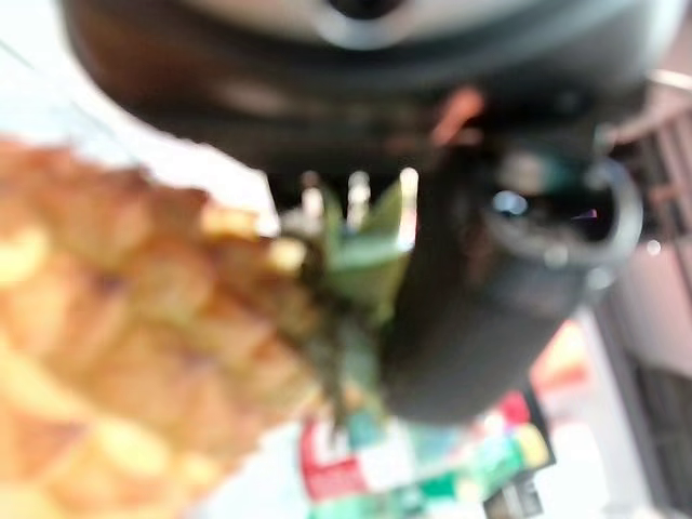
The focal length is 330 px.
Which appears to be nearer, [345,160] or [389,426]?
[345,160]

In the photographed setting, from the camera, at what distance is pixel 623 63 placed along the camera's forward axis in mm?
45

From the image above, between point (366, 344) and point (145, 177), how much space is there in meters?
0.083

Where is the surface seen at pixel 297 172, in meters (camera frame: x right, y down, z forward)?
(-0.014, -0.023, 0.074)

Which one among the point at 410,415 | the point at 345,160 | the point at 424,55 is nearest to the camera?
the point at 424,55

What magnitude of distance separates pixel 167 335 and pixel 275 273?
0.113 feet

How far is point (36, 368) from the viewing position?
66mm

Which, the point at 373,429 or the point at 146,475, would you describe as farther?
the point at 373,429

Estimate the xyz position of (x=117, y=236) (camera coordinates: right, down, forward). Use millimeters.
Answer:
(-61, -9, 83)

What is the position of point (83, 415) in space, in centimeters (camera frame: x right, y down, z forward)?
(-6.1, 3.2, 7.2)

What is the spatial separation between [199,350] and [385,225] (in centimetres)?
6.4

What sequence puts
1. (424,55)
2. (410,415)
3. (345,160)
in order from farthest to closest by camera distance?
1. (410,415)
2. (345,160)
3. (424,55)

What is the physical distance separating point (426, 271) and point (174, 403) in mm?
70

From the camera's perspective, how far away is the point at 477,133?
56 millimetres

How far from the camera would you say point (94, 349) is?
0.243 ft

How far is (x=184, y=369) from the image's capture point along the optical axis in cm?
8.4

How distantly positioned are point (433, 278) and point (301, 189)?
5.7 cm

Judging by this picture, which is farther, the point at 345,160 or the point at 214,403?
the point at 214,403

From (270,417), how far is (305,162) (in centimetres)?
7.4

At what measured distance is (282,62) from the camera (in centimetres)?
4.6

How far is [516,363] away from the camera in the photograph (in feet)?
0.202

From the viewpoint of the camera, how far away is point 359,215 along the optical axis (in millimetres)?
108

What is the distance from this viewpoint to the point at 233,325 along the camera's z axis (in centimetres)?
9.1
